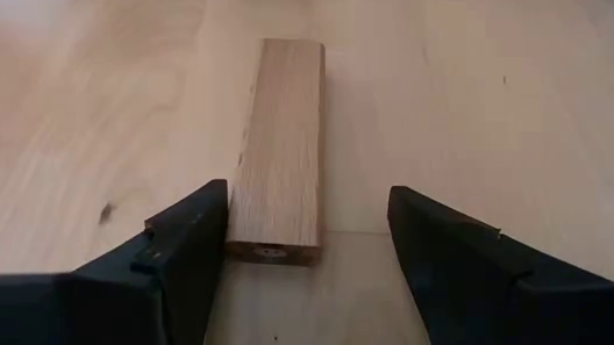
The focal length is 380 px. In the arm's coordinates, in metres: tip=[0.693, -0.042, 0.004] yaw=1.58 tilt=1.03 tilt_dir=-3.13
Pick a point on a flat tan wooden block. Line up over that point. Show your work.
Flat tan wooden block: pixel (280, 149)
Going straight down, the gripper lands at: (318, 205)
Gap right in the picture ≈ -0.011 m
Gap up in the picture ≈ 0.009 m
Picture right, in the arm's axes = (cos(yaw), sin(yaw)) = (cos(1.58), sin(1.58)) = (-0.009, 1.000)
Picture up, in the arm's axes = (-sin(yaw), cos(yaw)) = (-1.000, -0.009)
Move = gap right * picture right + gap up * picture up = -0.011 * (-0.009, 1.000) + 0.009 * (-1.000, -0.009) = (-0.009, -0.011) m
Target = tip + move = (0.693, -0.042) + (-0.009, -0.011) = (0.684, -0.053) m
Length of the move = sqrt((-0.009)^2 + (-0.011)^2) = 0.014 m
Lined up before the move (within 0.02 m)? 0.014 < 0.02, so yes
